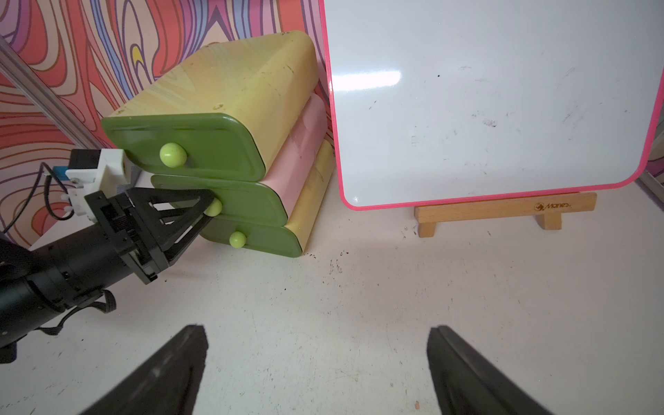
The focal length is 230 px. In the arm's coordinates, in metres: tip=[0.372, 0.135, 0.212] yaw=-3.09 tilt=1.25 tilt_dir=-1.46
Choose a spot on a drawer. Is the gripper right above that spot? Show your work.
Drawer: pixel (230, 83)
Going straight down, the gripper lands at: (355, 408)
Gap right in the picture ≈ -0.091 m
Gap up in the picture ≈ 0.221 m
Picture right, in the arm's axes = (cos(yaw), sin(yaw)) = (cos(-3.09), sin(-3.09)) = (-0.999, -0.052)
Picture up, in the arm's axes = (-sin(yaw), cos(yaw)) = (0.052, -0.999)
Move = gap right × picture right + gap up × picture up = -0.091 × (-0.999, -0.052) + 0.221 × (0.052, -0.999) = (0.102, -0.216) m
Target = tip + move = (0.372, 0.135) + (0.102, -0.216) = (0.474, -0.081) m
Length of the move = √(0.102² + (-0.216)²) = 0.239 m
Lined up (within 0.02 m)? 0.239 ≥ 0.02, so no
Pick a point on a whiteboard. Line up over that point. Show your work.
Whiteboard: pixel (503, 107)
Going straight down, the gripper lands at: (355, 408)
Gap right in the picture ≈ 0.208 m
Gap up in the picture ≈ 0.241 m
Picture right, in the arm's axes = (cos(yaw), sin(yaw)) = (cos(-3.09), sin(-3.09)) = (-0.999, -0.052)
Picture up, in the arm's axes = (-sin(yaw), cos(yaw)) = (0.052, -0.999)
Move = gap right × picture right + gap up × picture up = 0.208 × (-0.999, -0.052) + 0.241 × (0.052, -0.999) = (-0.195, -0.252) m
Target = tip + move = (0.372, 0.135) + (-0.195, -0.252) = (0.177, -0.117) m
Length of the move = √((-0.195)² + (-0.252)²) = 0.319 m
Lined up before moving (within 0.02 m)? 0.319 ≥ 0.02, so no
